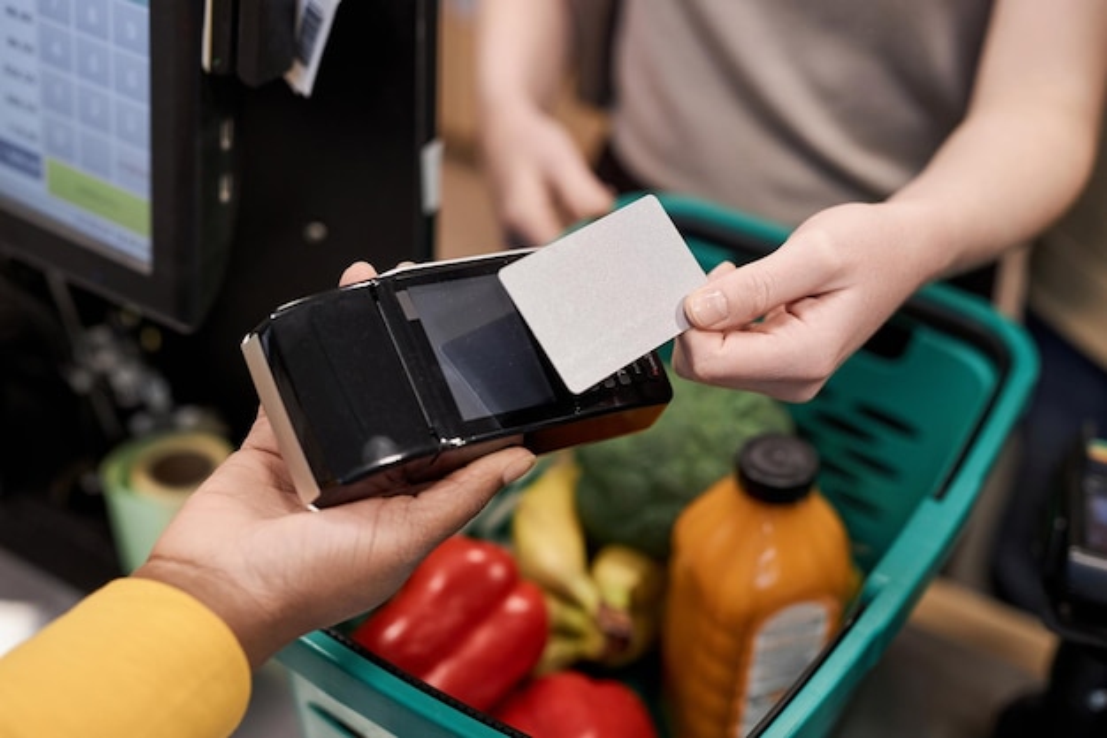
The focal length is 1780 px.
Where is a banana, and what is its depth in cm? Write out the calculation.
Location: (554, 537)
Edges: (547, 469), (586, 613)
Size in the image = sqrt((586 - 547)^2 + (613 - 469)^2) = 149 px
Physical size: about 7.9 cm
Distance = focal length * physical size / size in the image = 1780 * 7.9 / 149 = 94.4 cm
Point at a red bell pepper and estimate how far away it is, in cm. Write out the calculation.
Location: (462, 623)
Edges: (351, 634), (547, 618)
Size in the image = sqrt((547 - 351)^2 + (634 - 618)^2) = 197 px
Physical size: about 9.7 cm
Distance = focal length * physical size / size in the image = 1780 * 9.7 / 197 = 87.6 cm
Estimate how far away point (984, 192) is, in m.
0.883
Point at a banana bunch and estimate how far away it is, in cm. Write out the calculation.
Location: (580, 583)
Edges: (533, 482), (628, 662)
Size in the image = sqrt((628 - 533)^2 + (662 - 482)^2) = 204 px
Physical size: about 10.8 cm
Distance = focal length * physical size / size in the image = 1780 * 10.8 / 204 = 94.2 cm
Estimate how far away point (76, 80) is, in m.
0.856
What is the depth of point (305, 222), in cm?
94.1
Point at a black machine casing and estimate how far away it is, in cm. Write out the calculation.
Location: (423, 383)
Edges: (253, 379), (667, 383)
Size in the image = sqrt((667 - 253)^2 + (383 - 379)^2) = 414 px
Physical size: about 17.1 cm
Distance = focal length * physical size / size in the image = 1780 * 17.1 / 414 = 73.5 cm
